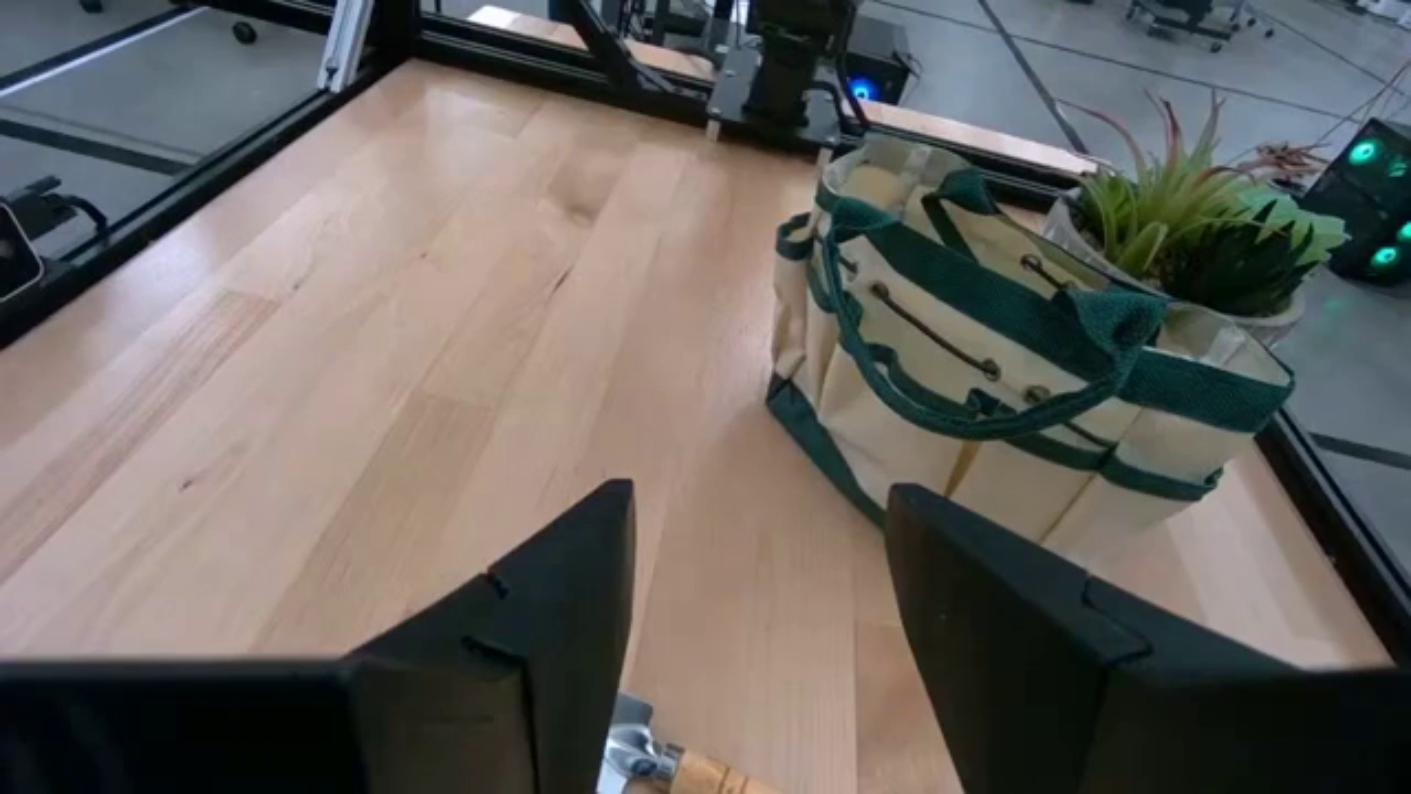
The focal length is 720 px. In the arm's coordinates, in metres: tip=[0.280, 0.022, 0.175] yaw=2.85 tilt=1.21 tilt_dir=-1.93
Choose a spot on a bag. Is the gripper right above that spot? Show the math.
Bag: pixel (1026, 331)
Spot straight below the gripper: below the image
Error right in the image ≈ 0.115 m
Error up in the image ≈ 0.138 m
Image right, in the arm's axes = (cos(yaw), sin(yaw)) = (cos(2.85), sin(2.85)) = (-0.958, 0.287)
Image up, in the arm's axes = (-sin(yaw), cos(yaw)) = (-0.287, -0.958)
Move = error right × image right + error up × image up = 0.115 × (-0.958, 0.287) + 0.138 × (-0.287, -0.958) = (-0.150, -0.099) m
Goal = tip + move = (0.280, 0.022) + (-0.150, -0.099) = (0.130, -0.077) m
Length of the move = √((-0.150)² + (-0.099)²) = 0.180 m
Lined up (within 0.02 m)? 0.180 ≥ 0.02, so no
